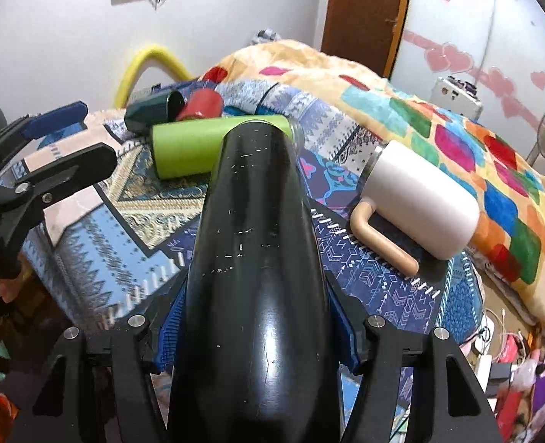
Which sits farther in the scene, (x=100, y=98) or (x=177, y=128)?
(x=100, y=98)

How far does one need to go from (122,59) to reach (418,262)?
1430mm

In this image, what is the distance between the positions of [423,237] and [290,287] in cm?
20.1

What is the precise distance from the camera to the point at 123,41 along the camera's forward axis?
0.76 meters

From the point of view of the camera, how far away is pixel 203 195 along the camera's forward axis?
25.0 cm

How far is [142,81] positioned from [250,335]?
146.4 centimetres

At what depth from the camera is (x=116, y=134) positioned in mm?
317

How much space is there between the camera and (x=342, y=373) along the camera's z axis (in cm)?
15.1

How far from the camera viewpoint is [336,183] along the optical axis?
29.2 cm

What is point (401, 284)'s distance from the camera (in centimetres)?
20.6

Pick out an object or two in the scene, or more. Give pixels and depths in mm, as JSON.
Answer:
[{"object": "patterned blanket", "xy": [116, 238], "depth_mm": 197}, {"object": "white mug", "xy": [418, 199], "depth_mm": 200}, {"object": "black flask", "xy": [254, 254], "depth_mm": 88}, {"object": "tan handle", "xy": [380, 242], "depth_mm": 218}]

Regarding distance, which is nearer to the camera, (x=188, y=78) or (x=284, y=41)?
(x=284, y=41)

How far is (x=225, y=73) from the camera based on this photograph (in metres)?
0.65

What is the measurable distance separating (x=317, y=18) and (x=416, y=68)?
1368 mm

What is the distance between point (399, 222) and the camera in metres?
0.23

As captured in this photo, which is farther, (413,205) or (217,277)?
(413,205)

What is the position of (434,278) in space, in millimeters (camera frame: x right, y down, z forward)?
(181, 63, 212)

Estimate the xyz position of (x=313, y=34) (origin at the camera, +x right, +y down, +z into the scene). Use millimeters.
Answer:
(511, -2117, 2044)
